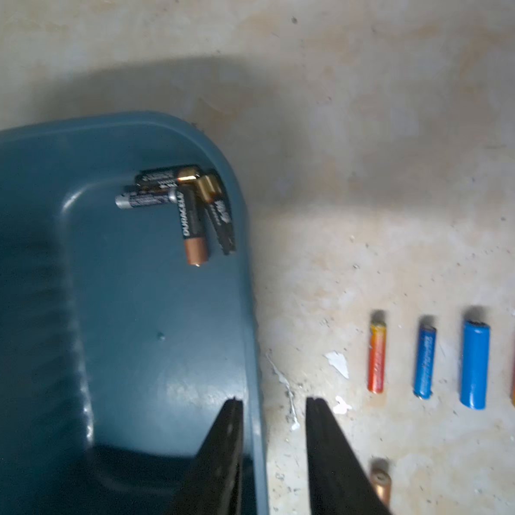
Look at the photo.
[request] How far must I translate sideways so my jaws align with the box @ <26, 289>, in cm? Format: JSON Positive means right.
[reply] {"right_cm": -15.4}
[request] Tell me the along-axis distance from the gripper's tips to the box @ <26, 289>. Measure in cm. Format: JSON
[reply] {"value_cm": 9.5}
